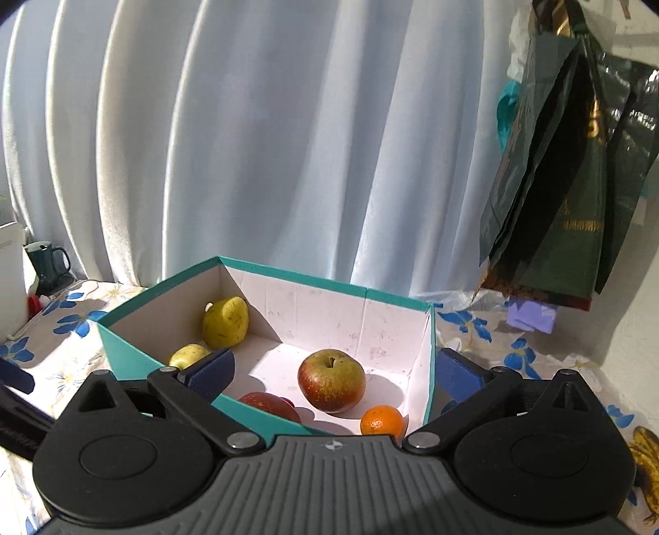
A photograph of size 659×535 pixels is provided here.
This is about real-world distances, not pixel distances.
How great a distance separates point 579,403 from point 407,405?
0.927 ft

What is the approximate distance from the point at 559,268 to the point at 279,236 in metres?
0.43

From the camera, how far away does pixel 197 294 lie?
1.220ft

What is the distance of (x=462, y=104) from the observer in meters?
0.43

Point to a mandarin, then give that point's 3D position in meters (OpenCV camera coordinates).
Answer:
(382,420), at (0.046, 0.133, 0.262)

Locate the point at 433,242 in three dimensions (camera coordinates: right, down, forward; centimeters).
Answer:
(18.3, -6.4, 53.5)

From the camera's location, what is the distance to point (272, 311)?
40.1 cm

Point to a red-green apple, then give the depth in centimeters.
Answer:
[331, 380], 28.3 centimeters

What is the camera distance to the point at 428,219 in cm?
51.5

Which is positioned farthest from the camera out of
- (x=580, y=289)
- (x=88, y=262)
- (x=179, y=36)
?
(x=88, y=262)

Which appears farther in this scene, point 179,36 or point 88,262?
point 88,262

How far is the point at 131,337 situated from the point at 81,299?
30.7cm

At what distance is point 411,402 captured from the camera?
30.2cm

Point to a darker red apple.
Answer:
(269,405)

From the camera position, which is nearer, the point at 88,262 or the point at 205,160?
the point at 205,160

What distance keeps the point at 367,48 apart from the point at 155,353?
528 millimetres

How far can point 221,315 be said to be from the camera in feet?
1.18

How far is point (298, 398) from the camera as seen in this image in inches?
12.73

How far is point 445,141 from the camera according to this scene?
45.3cm

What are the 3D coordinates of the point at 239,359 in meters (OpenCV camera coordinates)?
(-0.120, 0.105, 0.371)
